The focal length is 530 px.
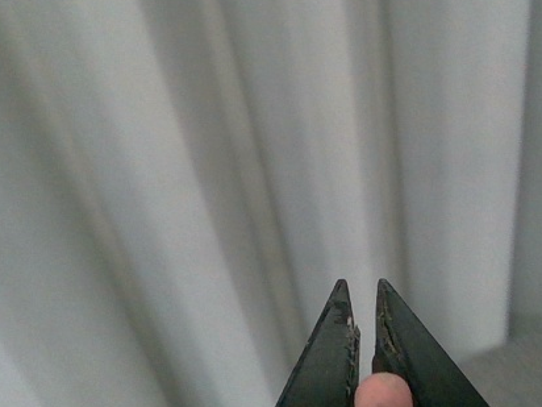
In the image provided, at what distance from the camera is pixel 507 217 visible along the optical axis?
439 millimetres

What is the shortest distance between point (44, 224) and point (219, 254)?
11.8cm

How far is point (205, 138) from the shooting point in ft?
1.151

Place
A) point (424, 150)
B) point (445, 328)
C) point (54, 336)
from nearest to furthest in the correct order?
1. point (54, 336)
2. point (424, 150)
3. point (445, 328)

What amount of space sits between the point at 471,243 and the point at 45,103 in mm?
361

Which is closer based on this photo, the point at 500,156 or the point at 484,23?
the point at 484,23

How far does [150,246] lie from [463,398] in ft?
1.148

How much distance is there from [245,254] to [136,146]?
12.6 centimetres

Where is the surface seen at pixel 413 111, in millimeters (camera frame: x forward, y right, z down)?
(406, 113, -73)

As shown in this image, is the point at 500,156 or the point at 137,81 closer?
the point at 137,81

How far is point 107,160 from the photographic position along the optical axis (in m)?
0.358

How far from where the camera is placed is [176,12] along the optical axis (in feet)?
1.049

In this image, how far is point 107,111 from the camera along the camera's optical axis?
33.3 cm

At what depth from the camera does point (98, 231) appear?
1.300 ft

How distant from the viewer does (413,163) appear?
434mm

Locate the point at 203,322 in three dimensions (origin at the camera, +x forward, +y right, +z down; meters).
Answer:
(0.442, -0.055, 0.097)

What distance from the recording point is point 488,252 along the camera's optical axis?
46.5cm

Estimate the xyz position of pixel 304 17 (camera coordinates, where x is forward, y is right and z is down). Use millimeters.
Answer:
(334, 22, -121)

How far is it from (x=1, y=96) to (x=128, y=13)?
0.095 m

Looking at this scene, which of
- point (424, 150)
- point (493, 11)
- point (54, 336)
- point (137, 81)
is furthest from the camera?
point (424, 150)

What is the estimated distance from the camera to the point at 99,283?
15.76 inches

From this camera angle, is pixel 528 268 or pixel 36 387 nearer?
pixel 36 387

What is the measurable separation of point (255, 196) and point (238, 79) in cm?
10.0
